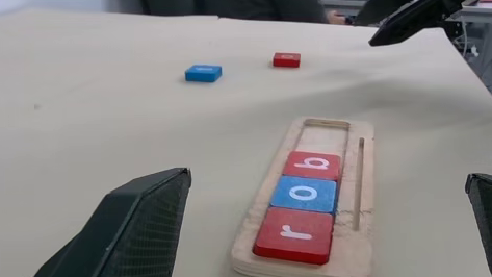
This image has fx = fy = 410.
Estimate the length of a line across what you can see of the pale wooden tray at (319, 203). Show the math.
Physical span ≈ 5.8 cm
Opposite edges: (255, 198), (372, 208)
Span in pixels = √((372 − 255)² + (208 − 198)²) = 117 px
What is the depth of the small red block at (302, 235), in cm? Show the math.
Physical span ≈ 3.0 cm
Opposite edges: (260, 230), (331, 240)
Span in pixels = √((331 − 260)² + (240 − 230)²) = 72 px
Distance from the camera = focal length × physical span / span in pixels = 410 × 3.0 / 72 = 17.1 cm
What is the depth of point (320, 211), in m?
0.19
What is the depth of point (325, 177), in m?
0.21
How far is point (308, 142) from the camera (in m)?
0.27
